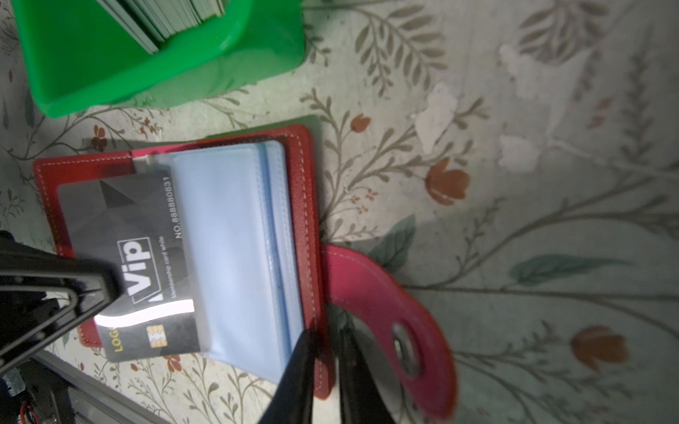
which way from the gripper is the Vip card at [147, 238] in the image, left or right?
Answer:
left
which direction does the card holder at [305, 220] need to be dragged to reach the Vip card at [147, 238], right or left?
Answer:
left
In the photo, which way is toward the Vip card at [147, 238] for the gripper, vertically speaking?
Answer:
up
